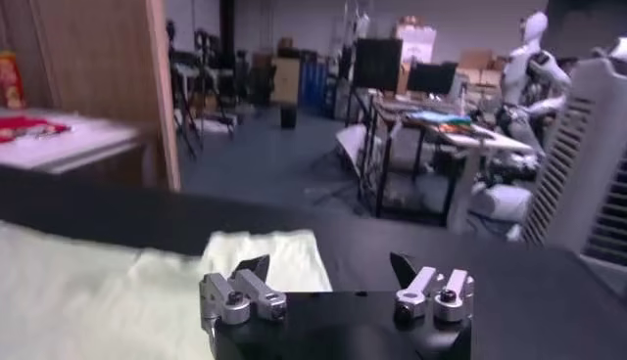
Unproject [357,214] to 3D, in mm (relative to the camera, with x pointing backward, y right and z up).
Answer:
(-2440, 314, -224)

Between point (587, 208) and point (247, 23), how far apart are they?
25.459 feet

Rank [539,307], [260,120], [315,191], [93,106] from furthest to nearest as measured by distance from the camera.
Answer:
[260,120] → [315,191] → [93,106] → [539,307]

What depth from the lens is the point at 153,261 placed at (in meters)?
0.429

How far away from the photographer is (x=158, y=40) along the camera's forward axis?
100.9 cm

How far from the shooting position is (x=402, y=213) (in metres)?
2.472

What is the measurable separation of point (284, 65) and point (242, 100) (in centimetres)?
159.8

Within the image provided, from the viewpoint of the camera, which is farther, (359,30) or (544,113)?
(359,30)

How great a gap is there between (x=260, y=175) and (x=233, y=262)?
2.745 metres

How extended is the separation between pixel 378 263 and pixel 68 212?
51.8 cm

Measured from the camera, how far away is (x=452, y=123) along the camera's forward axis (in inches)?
66.27

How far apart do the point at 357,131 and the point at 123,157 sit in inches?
99.48

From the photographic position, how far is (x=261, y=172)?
3.211 m

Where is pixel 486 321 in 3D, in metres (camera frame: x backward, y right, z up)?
(-0.382, 0.204, -0.163)

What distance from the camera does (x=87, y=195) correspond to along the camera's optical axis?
23.60 inches

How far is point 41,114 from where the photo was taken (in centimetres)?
118.5

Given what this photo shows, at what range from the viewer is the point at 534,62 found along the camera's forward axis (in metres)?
2.177

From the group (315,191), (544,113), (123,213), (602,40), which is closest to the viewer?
(123,213)

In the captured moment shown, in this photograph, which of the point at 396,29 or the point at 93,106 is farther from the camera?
the point at 396,29

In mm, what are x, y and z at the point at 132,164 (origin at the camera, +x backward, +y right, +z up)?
(-1264, -721, 80)

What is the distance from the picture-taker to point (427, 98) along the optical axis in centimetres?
377.0

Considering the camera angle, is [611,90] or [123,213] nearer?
[123,213]

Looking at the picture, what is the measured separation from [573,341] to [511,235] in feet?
5.539
